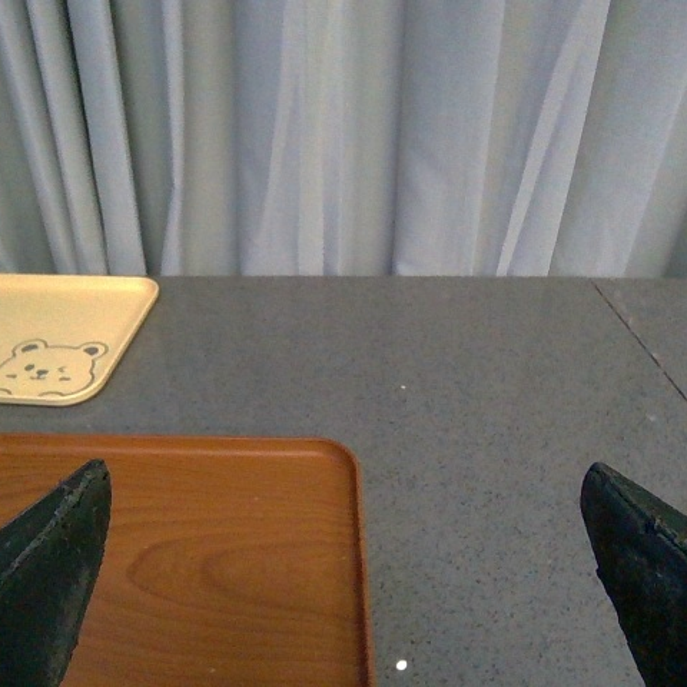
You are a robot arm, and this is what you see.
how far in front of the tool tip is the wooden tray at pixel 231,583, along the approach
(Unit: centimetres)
15.2 cm

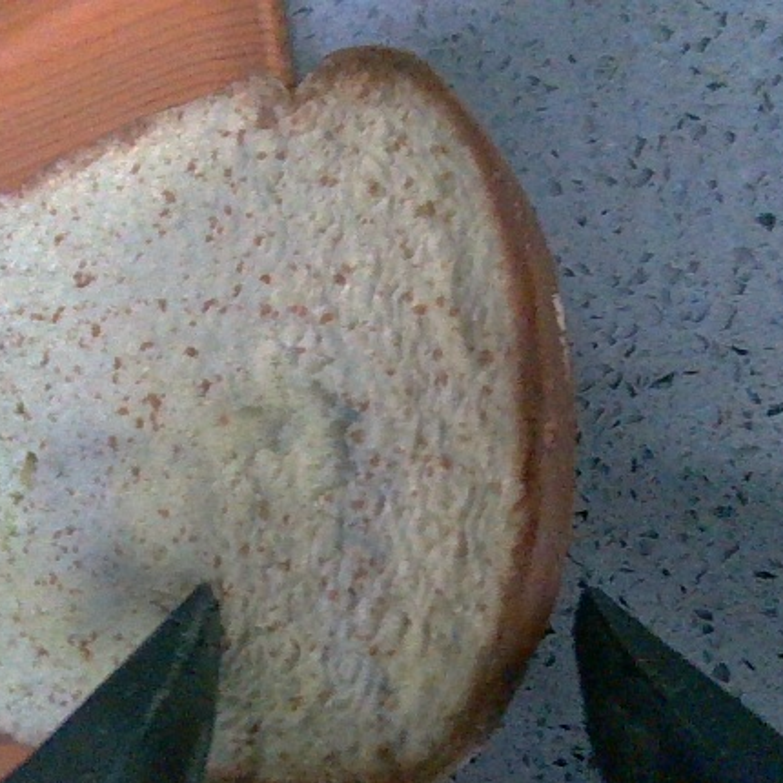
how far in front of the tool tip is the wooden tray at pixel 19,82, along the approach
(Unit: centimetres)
13.1 cm

